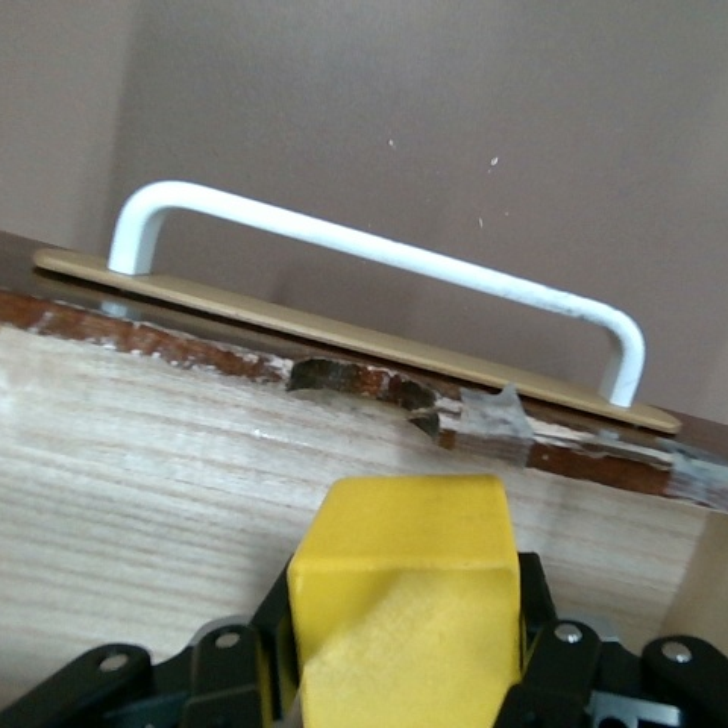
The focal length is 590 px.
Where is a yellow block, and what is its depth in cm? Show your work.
Pixel: (404, 599)
Edges: (290, 601), (519, 601)
Size in the image = 519 - 290 = 229 px
Actual size: about 4.9 cm
Distance from the camera = focal length * actual size / size in the image = 590 * 4.9 / 229 = 12.6 cm
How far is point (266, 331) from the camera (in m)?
0.167
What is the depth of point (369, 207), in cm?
31.6
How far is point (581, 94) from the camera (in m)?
0.309
